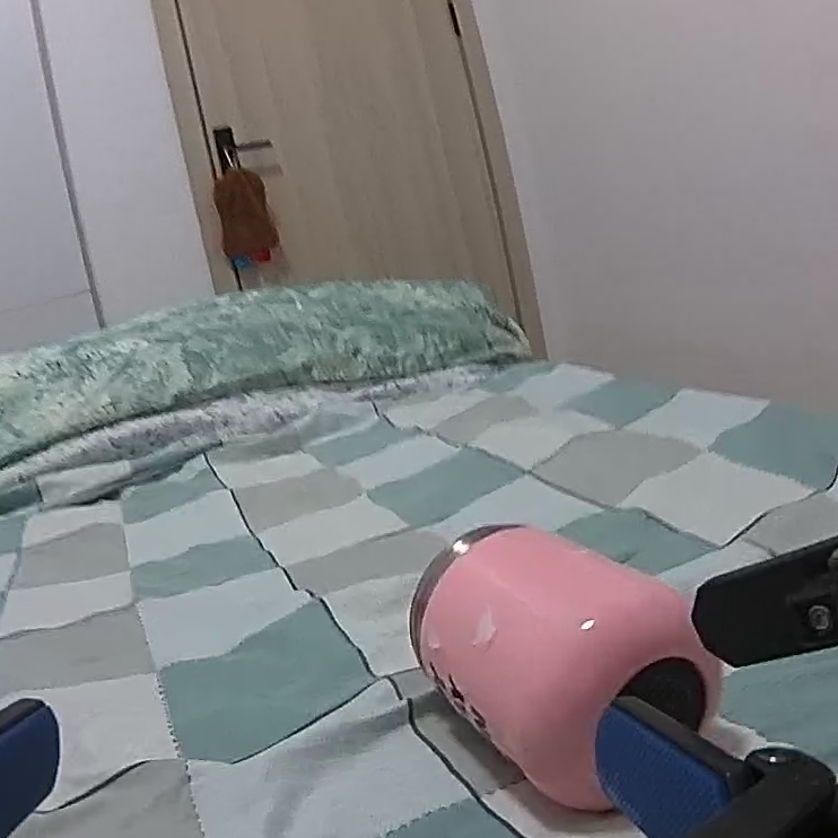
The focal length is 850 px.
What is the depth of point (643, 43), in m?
1.72
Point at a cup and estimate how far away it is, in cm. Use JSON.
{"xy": [543, 648], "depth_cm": 26.6}
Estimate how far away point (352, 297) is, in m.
1.17
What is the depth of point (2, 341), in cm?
201.1
